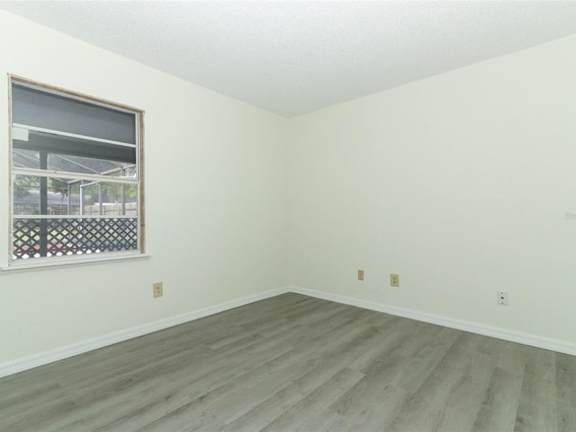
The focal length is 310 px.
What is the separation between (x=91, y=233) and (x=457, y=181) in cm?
316

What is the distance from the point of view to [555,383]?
1.94 meters

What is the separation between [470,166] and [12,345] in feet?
12.2

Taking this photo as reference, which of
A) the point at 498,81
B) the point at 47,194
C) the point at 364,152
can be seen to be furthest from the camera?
the point at 364,152

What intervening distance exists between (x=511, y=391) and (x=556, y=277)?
1096 millimetres

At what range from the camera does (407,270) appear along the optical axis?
124 inches

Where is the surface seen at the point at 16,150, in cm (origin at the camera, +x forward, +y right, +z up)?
(206, -186, 45)

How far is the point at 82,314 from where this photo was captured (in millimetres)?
2295

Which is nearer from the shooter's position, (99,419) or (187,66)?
(99,419)

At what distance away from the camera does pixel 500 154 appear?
2.64m

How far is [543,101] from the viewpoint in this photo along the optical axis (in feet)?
8.10

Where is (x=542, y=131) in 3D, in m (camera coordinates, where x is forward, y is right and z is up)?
(2.47, 1.95, 0.65)

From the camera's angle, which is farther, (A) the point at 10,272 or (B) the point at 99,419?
(A) the point at 10,272

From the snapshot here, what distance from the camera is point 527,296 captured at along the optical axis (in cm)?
254

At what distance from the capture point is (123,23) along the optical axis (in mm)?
2092

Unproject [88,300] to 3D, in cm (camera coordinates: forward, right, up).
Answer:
(233, -153, -65)

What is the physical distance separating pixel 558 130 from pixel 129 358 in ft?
11.8

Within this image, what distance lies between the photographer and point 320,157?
385 cm

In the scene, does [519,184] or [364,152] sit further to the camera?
[364,152]

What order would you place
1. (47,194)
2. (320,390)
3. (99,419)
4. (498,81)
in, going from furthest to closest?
(498,81) > (47,194) > (320,390) > (99,419)

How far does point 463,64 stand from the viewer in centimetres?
276

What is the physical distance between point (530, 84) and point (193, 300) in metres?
3.44

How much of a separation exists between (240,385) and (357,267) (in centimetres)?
202
